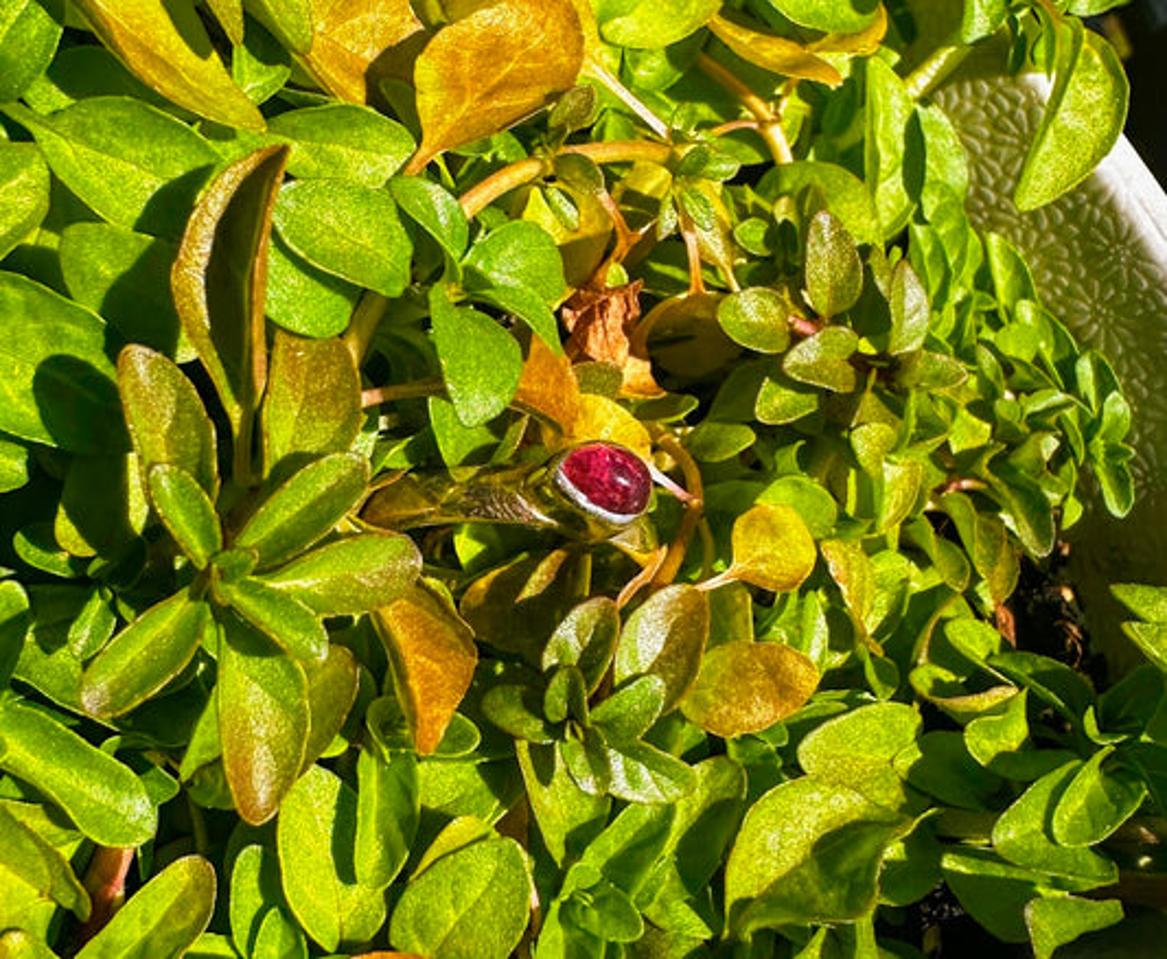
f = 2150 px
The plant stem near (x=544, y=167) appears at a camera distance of 20 centimetres.
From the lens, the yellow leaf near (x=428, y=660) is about 18 centimetres away.
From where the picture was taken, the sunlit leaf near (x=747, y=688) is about 20 centimetres away.
